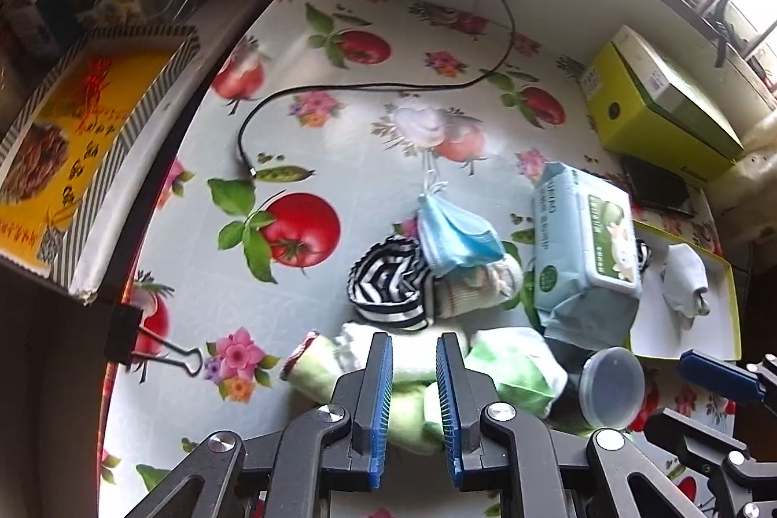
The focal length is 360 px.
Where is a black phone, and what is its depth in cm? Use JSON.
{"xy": [655, 187], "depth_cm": 42.4}
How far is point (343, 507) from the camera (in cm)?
21.7
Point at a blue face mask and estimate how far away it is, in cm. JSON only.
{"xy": [456, 237], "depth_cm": 25.6}
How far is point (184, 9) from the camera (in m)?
0.333
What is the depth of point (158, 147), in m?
0.295
